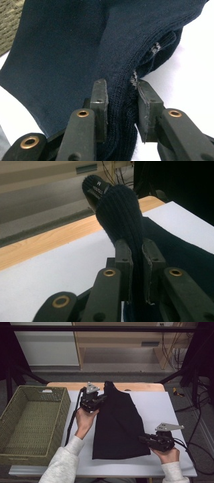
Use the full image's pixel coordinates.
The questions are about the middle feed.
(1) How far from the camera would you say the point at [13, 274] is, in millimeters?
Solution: That's 321 millimeters.
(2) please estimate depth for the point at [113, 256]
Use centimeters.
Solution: Roughly 34.2 centimeters.
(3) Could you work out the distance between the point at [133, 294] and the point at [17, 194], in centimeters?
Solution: My estimate is 208.6 centimeters.
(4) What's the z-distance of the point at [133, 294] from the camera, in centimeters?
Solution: About 9.3 centimeters from the camera.
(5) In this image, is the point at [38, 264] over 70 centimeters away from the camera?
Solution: No.
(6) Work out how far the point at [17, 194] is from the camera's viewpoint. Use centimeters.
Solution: About 178.6 centimeters from the camera.
